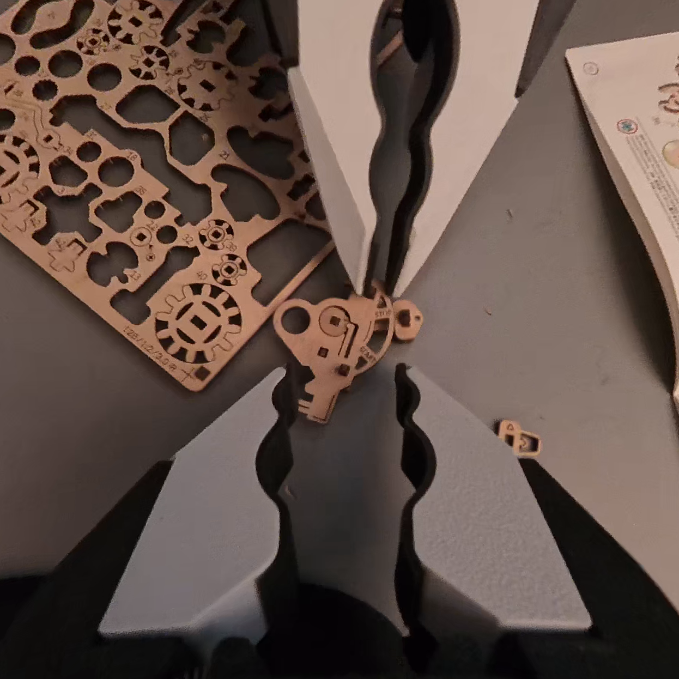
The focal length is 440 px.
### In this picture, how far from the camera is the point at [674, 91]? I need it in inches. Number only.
7.6

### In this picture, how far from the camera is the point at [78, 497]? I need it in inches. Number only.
5.9

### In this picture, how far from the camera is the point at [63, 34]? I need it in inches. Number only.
8.2

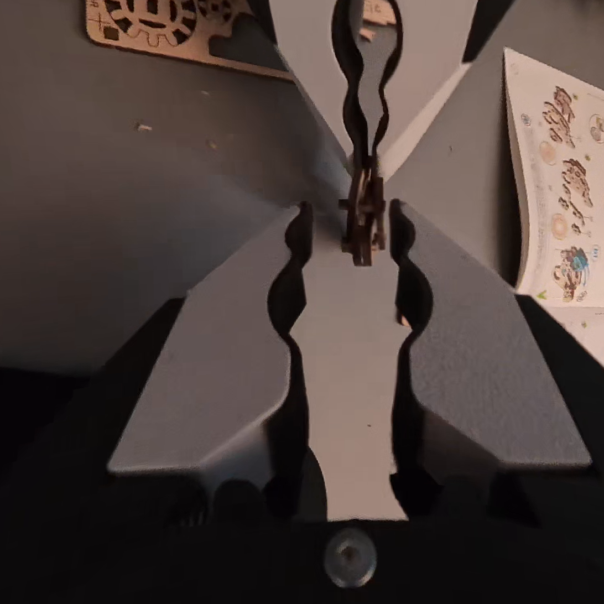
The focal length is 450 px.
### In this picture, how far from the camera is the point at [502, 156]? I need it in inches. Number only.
9.2

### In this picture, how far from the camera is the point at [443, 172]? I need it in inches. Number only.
8.5

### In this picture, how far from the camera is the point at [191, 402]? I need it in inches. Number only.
3.1

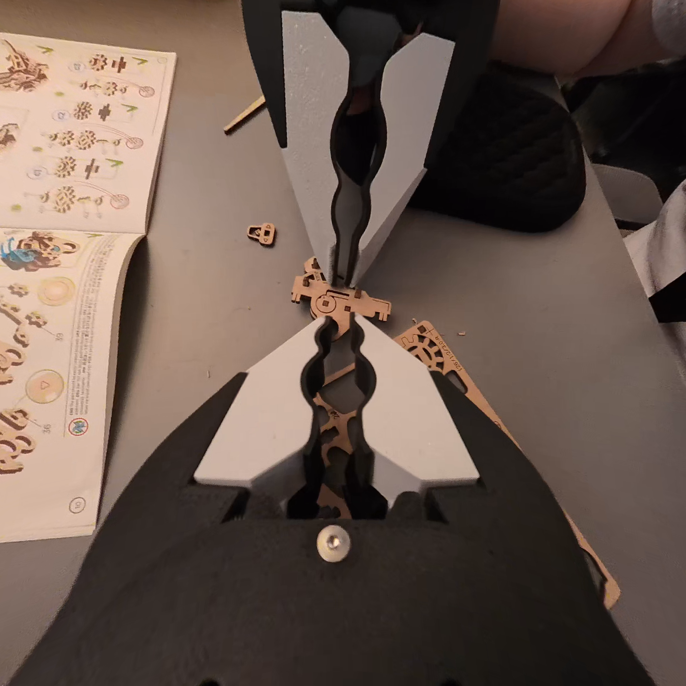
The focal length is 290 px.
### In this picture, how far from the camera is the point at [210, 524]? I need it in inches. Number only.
2.2

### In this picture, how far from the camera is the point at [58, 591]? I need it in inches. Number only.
4.6

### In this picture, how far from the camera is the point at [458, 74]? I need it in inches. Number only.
4.4

